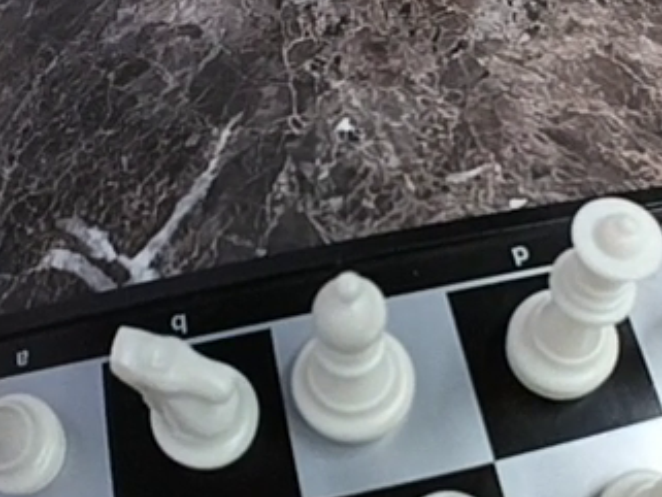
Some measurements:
* **the spot at <13, 91> vs the spot at <607, 419> nearer camera:** spot at <607, 419>
* **lens-to-spot at <368, 172> distance (millimeters):** 160
* **the spot at <605, 413> z-depth (millimeters):** 110
* **the spot at <178, 326> z-depth (millimeters):** 124
* **the spot at <258, 139> range from camera (millimeters):** 167
* **range to the spot at <52, 168> (millimeters):** 168
* **the spot at <178, 326> / the spot at <52, 168> distance (millimeters):** 70
